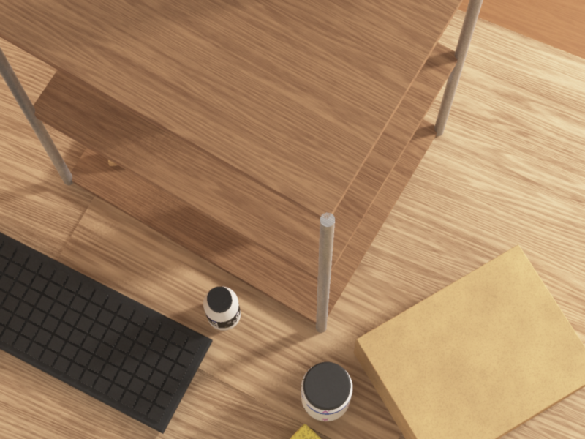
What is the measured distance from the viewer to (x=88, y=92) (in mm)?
1530

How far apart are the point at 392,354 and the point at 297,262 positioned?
0.214m

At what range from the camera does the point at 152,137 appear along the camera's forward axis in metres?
1.516

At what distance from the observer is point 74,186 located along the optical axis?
5.845 feet

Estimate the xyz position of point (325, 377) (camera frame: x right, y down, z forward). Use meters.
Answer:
(0.039, 0.185, 1.606)

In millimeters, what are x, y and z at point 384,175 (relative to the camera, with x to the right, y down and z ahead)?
(100, -48, 1502)

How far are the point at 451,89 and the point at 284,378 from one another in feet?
1.351

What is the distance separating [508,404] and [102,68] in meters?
0.649

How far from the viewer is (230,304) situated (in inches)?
64.69

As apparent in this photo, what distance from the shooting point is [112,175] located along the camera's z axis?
69.59 inches

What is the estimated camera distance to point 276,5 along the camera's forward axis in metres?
1.284

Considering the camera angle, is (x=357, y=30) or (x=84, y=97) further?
(x=84, y=97)

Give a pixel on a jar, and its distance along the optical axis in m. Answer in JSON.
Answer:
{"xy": [326, 391], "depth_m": 1.602}

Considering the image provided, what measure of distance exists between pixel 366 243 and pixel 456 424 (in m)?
0.270

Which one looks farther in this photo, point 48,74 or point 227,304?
point 48,74

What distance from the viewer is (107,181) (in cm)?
176.5

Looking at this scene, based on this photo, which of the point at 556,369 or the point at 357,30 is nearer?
the point at 357,30

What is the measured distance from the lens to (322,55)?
1270mm
